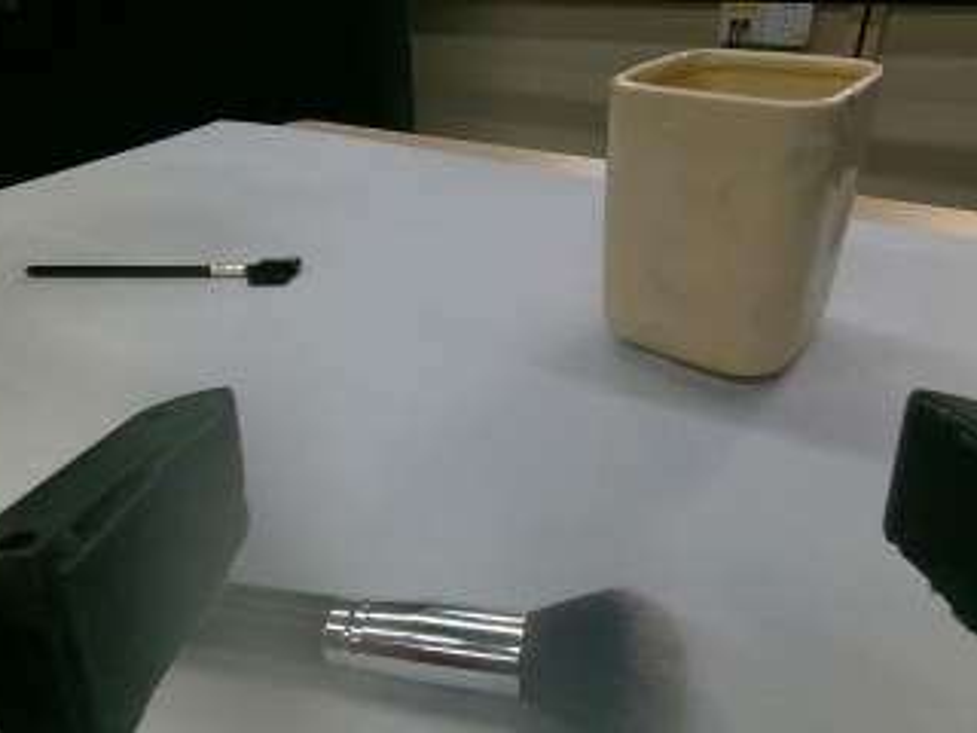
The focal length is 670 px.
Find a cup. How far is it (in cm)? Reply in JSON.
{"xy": [740, 126], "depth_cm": 21.1}
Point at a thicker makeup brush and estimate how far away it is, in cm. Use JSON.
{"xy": [587, 658], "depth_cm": 14.7}
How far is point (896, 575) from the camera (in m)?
0.186
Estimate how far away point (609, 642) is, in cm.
14.6
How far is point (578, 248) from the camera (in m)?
0.376
